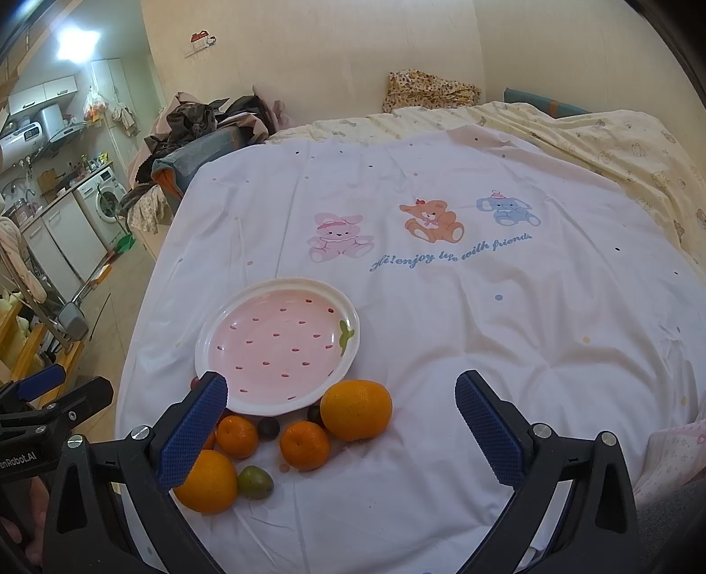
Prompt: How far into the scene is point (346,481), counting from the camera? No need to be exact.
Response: About 18 cm.

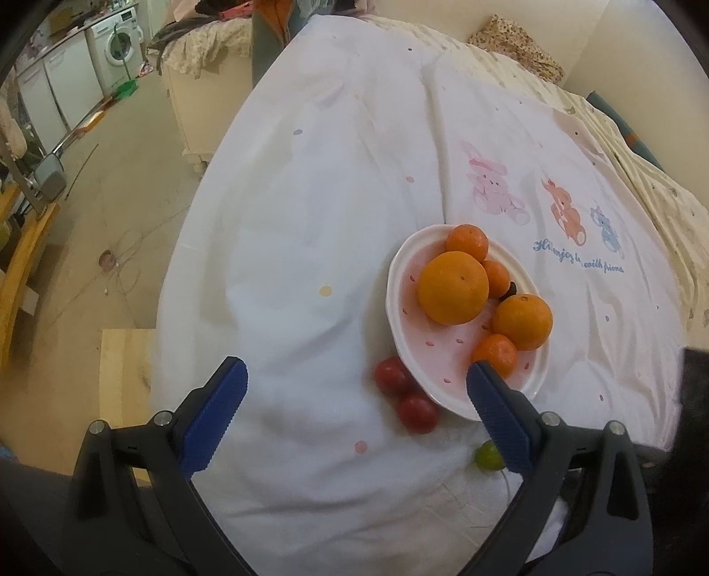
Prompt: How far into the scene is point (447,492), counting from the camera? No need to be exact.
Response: About 17 cm.

